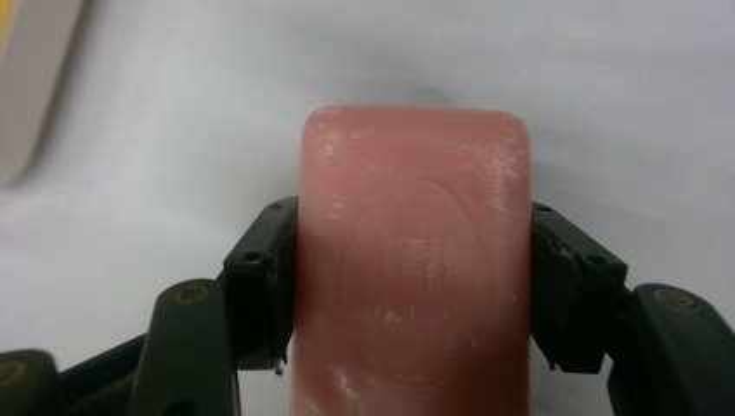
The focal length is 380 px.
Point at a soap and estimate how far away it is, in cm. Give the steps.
Location: (411, 316)
Endpoints: (297, 260), (529, 260)
Size in the image = 529 - 297 = 232 px
Real size ~ 4.6 cm
Distance from the camera = focal length * real size / size in the image = 380 * 4.6 / 232 = 7.5 cm
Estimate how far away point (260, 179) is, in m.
0.129
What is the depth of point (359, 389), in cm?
7.1
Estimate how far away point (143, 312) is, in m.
0.131
